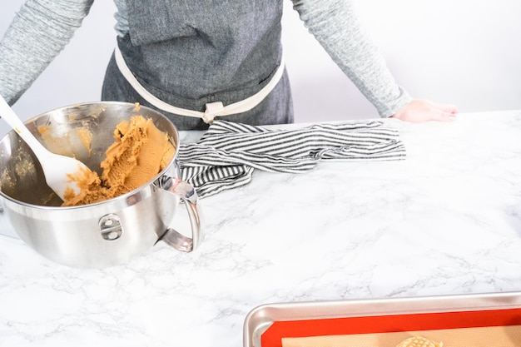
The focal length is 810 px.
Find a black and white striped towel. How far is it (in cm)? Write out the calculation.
Position in the image: (279, 151)
Edges: (179, 162), (399, 137)
Span in the image = sqrt((399 - 179)**2 + (162 - 137)**2) = 221 px
Physical span ~ 34.2 cm
Depth = focal length * physical span / span in the image = 810 * 34.2 / 221 = 125.3 cm
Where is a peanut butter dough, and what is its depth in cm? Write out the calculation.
Position in the image: (125, 162)
Edges: (63, 205), (162, 131)
Span in the image = sqrt((162 - 63)**2 + (205 - 131)**2) = 124 px
Physical span ~ 17.0 cm
Depth = focal length * physical span / span in the image = 810 * 17.0 / 124 = 111.0 cm
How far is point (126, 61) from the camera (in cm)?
139.9
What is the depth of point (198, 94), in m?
1.345
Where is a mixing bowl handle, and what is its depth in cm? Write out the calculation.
Position in the image: (192, 214)
Edges: (177, 178), (189, 251)
Span in the image = sqrt((189 - 177)**2 + (251 - 178)**2) = 74 px
Physical span ~ 9.2 cm
Depth = focal length * physical span / span in the image = 810 * 9.2 / 74 = 100.7 cm
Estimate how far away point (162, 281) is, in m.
1.061
